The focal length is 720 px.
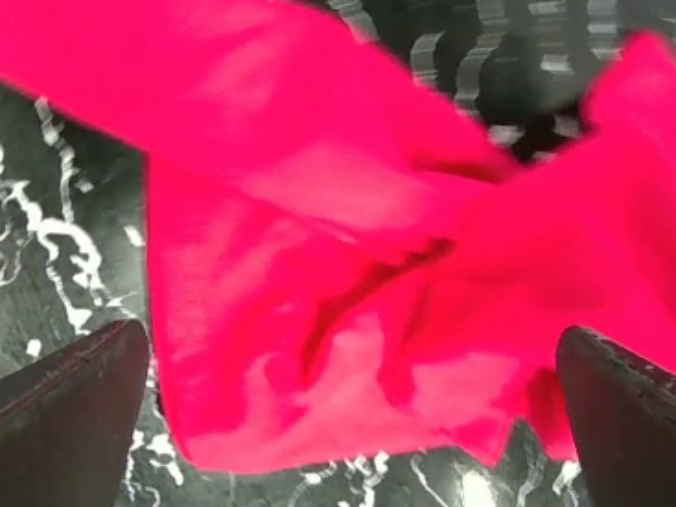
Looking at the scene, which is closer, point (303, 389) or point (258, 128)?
point (258, 128)

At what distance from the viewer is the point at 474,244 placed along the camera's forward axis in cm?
30.5

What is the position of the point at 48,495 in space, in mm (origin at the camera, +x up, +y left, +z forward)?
(-34, 41, 103)

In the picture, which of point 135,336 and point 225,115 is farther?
point 225,115

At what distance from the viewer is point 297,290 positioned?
0.323m

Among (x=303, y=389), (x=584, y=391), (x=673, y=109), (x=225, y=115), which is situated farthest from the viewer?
(x=673, y=109)

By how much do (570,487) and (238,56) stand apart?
12.72 inches

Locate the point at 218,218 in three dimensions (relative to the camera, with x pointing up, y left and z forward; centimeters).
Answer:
(1.5, 5.1, 30.7)

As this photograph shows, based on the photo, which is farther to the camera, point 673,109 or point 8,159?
point 673,109

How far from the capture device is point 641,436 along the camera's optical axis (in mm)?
106

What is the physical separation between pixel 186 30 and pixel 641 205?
0.190 meters

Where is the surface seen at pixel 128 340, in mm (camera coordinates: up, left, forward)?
(-16, 40, 137)

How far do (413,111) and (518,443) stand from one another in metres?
0.206

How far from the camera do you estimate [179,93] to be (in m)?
0.268

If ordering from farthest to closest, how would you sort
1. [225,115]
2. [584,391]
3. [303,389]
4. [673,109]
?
[673,109] > [303,389] > [225,115] > [584,391]

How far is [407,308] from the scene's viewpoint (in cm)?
32.0

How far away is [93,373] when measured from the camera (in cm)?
11.8

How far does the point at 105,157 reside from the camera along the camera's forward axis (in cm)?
28.8

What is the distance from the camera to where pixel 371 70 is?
0.309 m

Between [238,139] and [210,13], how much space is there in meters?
0.049

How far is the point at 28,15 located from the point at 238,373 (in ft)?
0.524

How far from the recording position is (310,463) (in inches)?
13.40

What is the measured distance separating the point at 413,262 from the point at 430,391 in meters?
0.058
